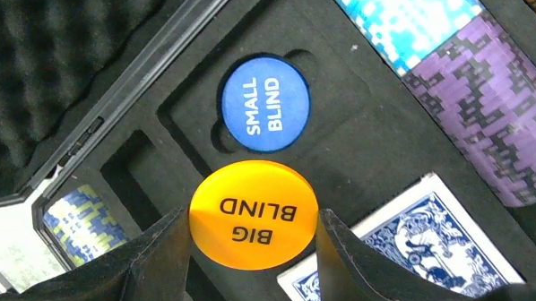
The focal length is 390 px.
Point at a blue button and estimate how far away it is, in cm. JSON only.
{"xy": [265, 91], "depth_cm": 19.9}
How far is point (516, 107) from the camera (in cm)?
13.7
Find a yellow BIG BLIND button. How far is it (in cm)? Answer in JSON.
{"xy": [255, 202], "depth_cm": 13.8}
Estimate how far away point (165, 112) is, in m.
0.211
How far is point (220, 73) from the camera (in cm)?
20.2
